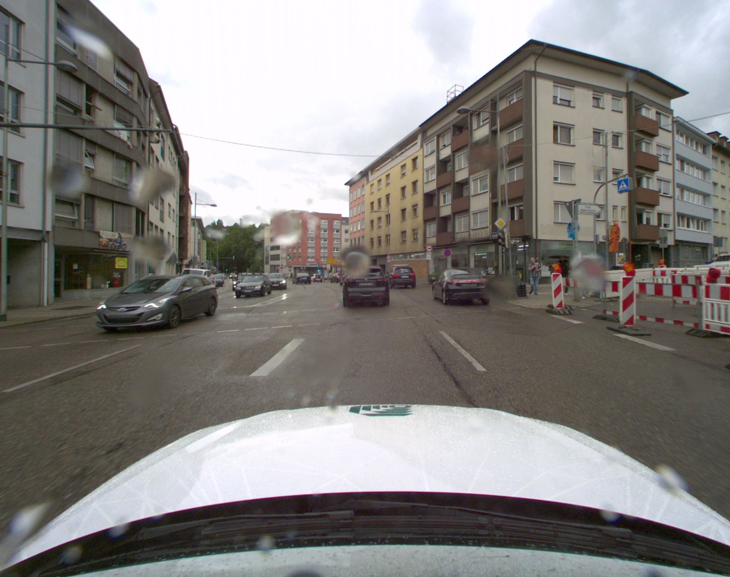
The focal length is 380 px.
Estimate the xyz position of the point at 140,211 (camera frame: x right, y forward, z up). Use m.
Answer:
(-15.45, 26.39, 5.32)

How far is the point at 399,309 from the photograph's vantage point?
13.7 m

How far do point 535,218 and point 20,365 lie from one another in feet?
88.5

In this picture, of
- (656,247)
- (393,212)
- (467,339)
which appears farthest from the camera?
(393,212)

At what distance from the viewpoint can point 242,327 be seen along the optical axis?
10262mm

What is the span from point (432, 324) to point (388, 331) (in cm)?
141

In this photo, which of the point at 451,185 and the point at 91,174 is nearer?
the point at 91,174

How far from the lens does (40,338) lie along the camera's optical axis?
952cm

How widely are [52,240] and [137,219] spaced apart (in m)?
8.05

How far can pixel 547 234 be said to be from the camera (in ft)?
87.8

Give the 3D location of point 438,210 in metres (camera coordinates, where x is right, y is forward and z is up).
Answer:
(7.63, 38.27, 7.91)

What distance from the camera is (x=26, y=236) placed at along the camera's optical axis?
1698 cm

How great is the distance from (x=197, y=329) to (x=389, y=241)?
4320 centimetres

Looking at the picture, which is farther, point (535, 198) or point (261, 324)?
point (535, 198)

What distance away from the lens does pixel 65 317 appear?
14.8m

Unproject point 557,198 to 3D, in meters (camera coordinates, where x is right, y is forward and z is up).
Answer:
(14.15, 26.98, 6.48)

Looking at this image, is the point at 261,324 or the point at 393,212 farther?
the point at 393,212

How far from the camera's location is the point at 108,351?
25.0ft

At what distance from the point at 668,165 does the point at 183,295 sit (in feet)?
129

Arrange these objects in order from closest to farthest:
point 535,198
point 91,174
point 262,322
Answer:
point 262,322
point 91,174
point 535,198

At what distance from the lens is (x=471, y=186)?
32.5m

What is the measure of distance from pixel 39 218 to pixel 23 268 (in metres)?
2.44

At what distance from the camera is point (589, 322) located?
30.4 feet
